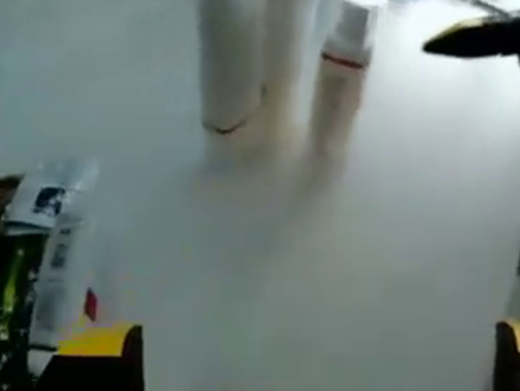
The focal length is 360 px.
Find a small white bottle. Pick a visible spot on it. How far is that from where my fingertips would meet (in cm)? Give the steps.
Where the fingertips would meet: pixel (299, 313), depth: about 12.4 cm
Small white bottle: pixel (346, 52), depth: about 20.4 cm
Ahead = object depth - fingertip depth = 20.4 - 12.4 = 8.0 cm
Right of the fingertips: about 2.6 cm
Down from the fingertips: about -12.4 cm
Straight-line distance = sqrt(ahead^2 + right^2 + down^2) = sqrt(8.0^2 + 2.6^2 + (-12.4)^2) = 15.0 cm
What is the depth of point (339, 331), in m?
0.172
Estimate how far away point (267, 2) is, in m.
0.201
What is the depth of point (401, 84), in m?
0.371
